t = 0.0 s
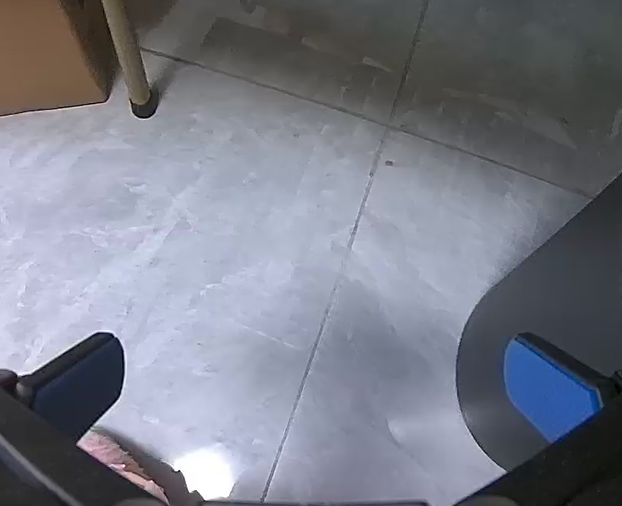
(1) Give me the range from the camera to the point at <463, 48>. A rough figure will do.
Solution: 58 centimetres
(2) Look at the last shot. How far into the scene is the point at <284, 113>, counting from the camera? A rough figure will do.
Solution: 55 centimetres
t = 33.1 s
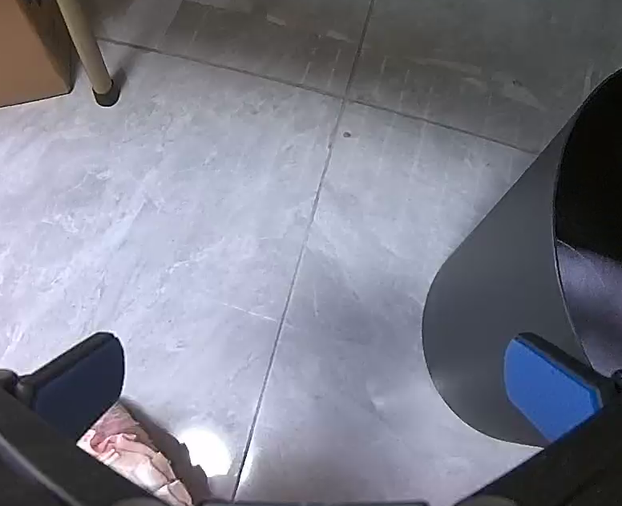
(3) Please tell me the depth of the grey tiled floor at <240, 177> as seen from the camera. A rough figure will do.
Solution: 53 centimetres
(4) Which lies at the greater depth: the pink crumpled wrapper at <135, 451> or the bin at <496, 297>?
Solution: the pink crumpled wrapper
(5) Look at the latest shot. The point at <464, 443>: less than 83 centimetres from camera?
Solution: yes
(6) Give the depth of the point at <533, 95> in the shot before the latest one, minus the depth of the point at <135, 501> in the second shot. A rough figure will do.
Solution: 51 centimetres
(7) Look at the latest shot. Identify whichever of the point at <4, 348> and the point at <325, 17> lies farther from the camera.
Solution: the point at <325, 17>
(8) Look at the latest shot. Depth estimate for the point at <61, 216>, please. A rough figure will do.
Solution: 51 centimetres
